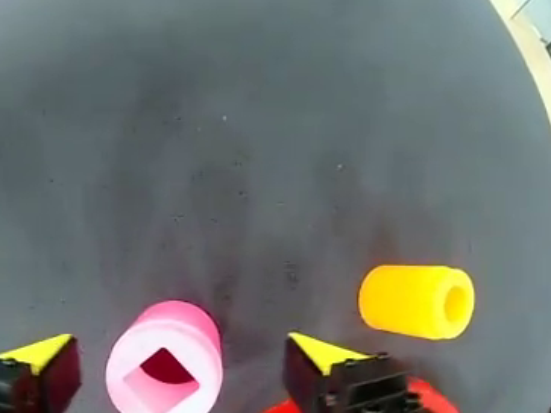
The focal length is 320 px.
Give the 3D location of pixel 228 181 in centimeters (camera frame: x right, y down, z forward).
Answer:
(-2.1, -1.1, 14.2)

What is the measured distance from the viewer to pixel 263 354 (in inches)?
5.08

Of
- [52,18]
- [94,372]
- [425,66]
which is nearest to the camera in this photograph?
[94,372]

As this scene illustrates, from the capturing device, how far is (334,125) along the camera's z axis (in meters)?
0.160

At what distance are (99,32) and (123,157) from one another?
0.086 meters

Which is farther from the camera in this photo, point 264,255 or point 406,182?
point 406,182

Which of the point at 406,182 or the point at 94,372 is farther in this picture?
the point at 406,182

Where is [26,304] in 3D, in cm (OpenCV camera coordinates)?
(-11.2, 4.5, 10.9)

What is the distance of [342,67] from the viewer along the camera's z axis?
170mm

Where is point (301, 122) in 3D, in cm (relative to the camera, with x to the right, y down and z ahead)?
(1.4, -4.1, 15.6)

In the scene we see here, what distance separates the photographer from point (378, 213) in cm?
15.5

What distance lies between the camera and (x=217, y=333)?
12.0cm

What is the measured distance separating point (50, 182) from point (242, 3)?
151 millimetres

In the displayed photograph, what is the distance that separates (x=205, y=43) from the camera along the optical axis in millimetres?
157

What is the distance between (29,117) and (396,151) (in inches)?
7.75

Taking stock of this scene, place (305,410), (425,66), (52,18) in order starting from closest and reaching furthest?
(305,410), (52,18), (425,66)

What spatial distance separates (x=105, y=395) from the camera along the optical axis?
0.109 metres

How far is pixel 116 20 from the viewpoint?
150mm

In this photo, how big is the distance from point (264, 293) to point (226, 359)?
0.033 m

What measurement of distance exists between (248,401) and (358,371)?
76mm

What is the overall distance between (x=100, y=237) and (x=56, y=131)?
2.43 inches

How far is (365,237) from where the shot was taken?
0.493 ft

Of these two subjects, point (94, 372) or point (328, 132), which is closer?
point (94, 372)
